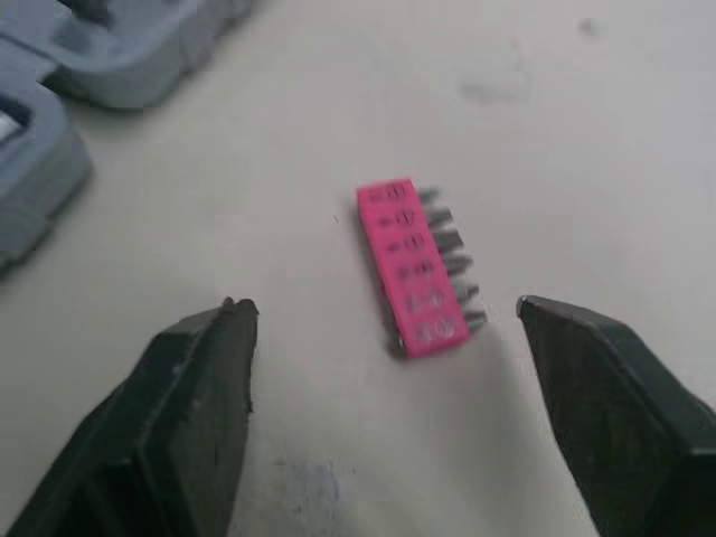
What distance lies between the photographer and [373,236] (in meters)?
0.118

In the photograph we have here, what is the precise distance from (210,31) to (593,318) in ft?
0.459

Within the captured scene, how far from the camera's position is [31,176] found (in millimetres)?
108

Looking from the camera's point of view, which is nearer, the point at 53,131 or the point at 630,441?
the point at 630,441

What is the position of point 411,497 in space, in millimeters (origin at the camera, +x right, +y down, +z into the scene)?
(12, 53, 102)

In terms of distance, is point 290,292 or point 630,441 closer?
point 630,441

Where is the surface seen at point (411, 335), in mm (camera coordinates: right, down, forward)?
(13, 16, 108)

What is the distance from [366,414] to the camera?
0.363ft

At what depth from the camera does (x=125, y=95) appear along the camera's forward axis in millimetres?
129

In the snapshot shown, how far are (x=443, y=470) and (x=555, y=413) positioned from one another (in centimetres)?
3.4

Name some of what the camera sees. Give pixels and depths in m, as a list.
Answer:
- pink bit holder [410, 270]: 0.115 m

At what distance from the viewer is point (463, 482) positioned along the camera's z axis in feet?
0.337

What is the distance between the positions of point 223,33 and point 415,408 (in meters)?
0.138

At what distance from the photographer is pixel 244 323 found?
0.096 metres

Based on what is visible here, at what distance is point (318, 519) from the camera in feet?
0.324

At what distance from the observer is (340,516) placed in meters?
0.100

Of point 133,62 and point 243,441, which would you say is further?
point 133,62

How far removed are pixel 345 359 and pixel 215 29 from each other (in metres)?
0.114
